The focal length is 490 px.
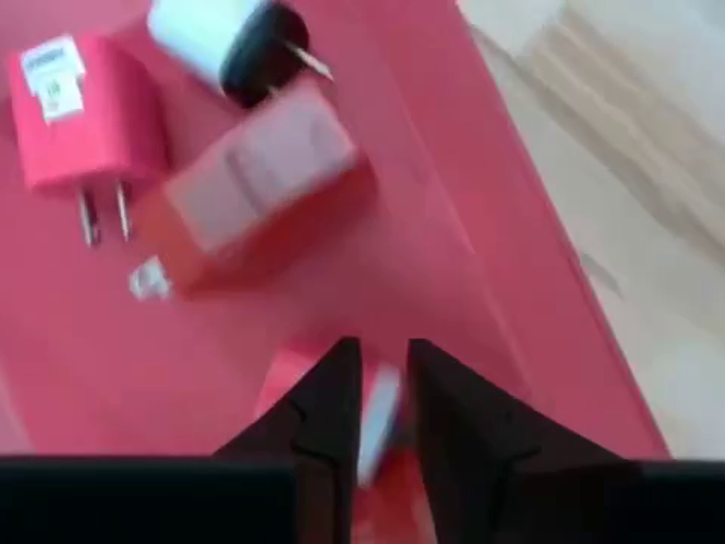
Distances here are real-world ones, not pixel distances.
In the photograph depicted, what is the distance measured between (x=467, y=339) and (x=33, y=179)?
0.442 feet

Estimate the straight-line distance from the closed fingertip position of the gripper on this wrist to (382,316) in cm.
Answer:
4.5

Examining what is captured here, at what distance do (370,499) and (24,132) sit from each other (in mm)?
148

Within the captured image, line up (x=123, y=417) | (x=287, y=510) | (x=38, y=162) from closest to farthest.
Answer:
1. (x=287, y=510)
2. (x=38, y=162)
3. (x=123, y=417)

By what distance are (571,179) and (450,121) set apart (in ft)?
0.130

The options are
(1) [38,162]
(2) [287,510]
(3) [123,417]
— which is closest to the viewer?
(2) [287,510]

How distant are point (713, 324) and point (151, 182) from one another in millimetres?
173

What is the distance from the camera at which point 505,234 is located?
0.151 m

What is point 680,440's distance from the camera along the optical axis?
0.478 ft

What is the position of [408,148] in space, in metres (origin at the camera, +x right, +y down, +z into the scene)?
(0.014, -0.038, 0.153)

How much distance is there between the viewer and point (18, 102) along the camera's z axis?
133mm

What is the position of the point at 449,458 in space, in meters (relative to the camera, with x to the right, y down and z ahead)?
(0.013, 0.029, 0.077)

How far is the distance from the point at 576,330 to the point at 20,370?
188 millimetres

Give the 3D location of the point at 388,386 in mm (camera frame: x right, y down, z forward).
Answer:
(7, 30, 130)

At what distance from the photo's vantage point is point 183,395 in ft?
0.530

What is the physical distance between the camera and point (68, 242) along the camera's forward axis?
6.50 inches

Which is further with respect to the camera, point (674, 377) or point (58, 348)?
point (58, 348)

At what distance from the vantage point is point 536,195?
150mm

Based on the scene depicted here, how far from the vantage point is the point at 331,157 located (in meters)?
0.109

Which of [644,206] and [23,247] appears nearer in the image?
[644,206]

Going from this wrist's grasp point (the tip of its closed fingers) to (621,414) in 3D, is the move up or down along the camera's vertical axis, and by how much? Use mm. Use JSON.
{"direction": "down", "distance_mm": 23}

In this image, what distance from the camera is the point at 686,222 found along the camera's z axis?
14.6 centimetres

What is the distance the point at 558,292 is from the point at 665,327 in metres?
0.031

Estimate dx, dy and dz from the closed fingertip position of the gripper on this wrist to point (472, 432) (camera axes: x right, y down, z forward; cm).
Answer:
(1.0, 0.3, -4.2)

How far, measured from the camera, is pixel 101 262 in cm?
16.4

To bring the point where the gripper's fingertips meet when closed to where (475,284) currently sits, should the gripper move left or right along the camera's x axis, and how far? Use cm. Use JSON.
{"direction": "right", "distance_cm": 2.9}

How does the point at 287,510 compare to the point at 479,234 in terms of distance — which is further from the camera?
the point at 479,234
